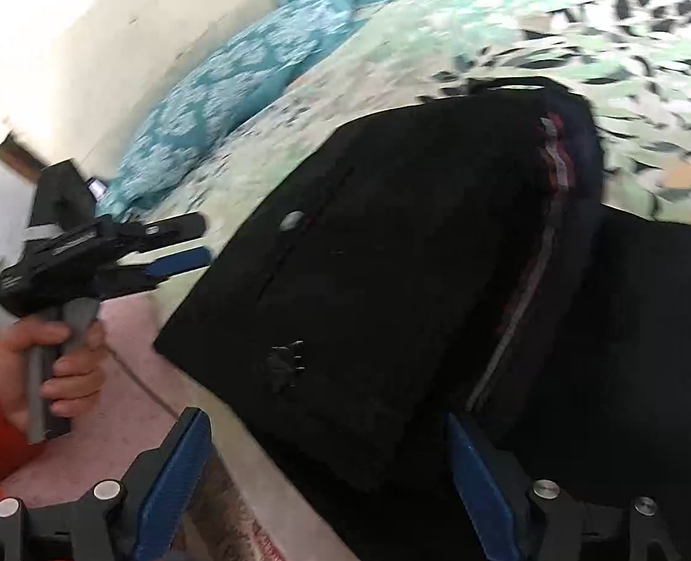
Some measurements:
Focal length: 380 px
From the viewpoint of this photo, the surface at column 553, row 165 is 120 millimeters away.
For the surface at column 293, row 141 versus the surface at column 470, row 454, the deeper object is the surface at column 293, row 141.
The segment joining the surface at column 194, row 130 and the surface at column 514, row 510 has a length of 776 millimeters.
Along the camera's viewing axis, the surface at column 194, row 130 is 669 millimeters out.
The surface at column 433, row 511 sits 116 millimeters from the camera.
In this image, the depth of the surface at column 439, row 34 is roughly 408 millimeters.
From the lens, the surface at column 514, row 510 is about 62 millimeters away.
